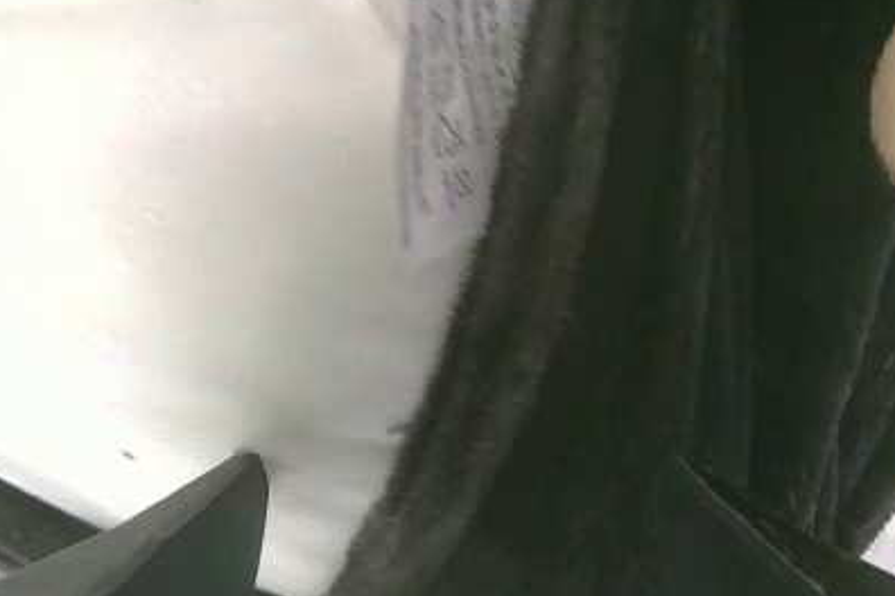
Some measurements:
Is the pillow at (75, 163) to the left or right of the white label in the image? left
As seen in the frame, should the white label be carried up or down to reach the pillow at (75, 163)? down
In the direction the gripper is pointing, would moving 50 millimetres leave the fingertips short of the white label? no
